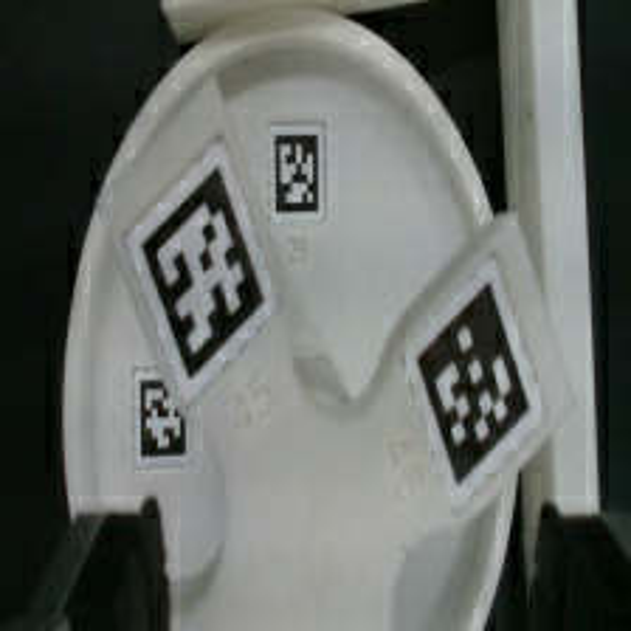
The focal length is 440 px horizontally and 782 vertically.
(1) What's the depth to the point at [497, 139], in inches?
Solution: 9 inches
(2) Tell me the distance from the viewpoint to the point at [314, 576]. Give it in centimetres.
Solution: 10 centimetres
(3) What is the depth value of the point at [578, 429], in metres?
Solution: 0.20 metres
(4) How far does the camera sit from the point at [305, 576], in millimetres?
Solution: 104 millimetres
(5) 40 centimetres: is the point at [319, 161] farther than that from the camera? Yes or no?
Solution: No
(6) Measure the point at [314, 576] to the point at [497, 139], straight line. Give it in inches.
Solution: 7 inches
